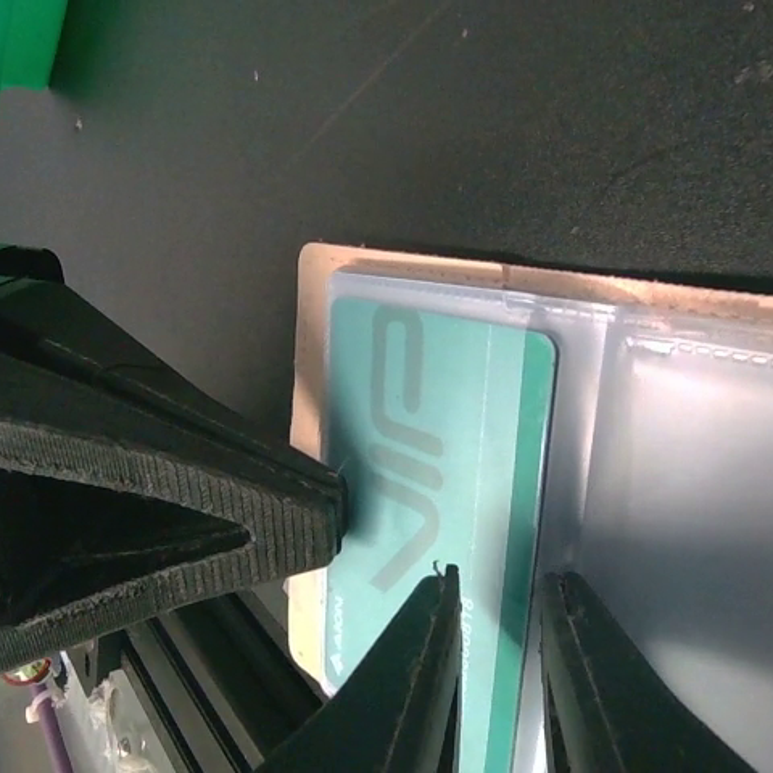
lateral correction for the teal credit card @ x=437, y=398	left
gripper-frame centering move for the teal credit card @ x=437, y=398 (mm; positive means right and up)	(-11, 23)
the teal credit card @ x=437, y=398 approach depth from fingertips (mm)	24
